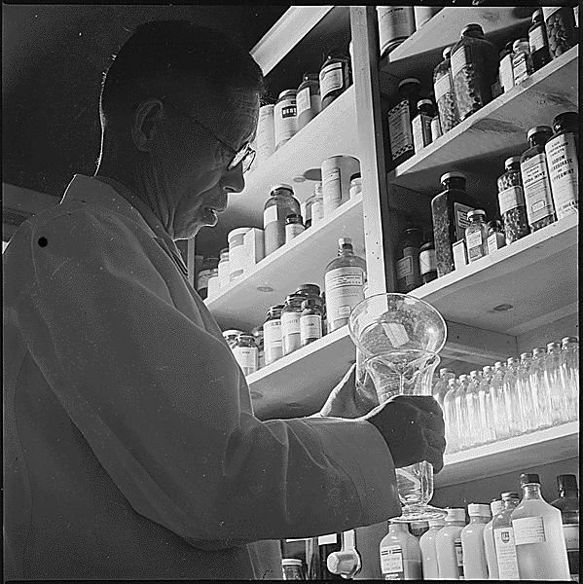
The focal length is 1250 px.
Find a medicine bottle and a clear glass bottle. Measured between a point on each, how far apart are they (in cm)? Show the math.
Medicine bottle: at (564, 164), depth: about 208.3 cm
Clear glass bottle: at (538, 535), depth: about 192.3 cm
Offset across the image: about 59.3 cm
Depth offset = 208.3 - 192.3 = 16.0 cm
Straight-line distance = sqrt(offset across the image^2 + depth offset^2) = sqrt(59.3^2 + 16.0^2) = 61.4 cm
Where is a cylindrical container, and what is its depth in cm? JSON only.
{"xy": [537, 179], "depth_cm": 213.8}
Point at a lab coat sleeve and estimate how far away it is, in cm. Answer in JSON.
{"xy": [183, 404], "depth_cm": 148.1}
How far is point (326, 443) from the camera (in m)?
1.540
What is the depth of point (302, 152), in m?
2.635
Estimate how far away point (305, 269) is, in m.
2.546
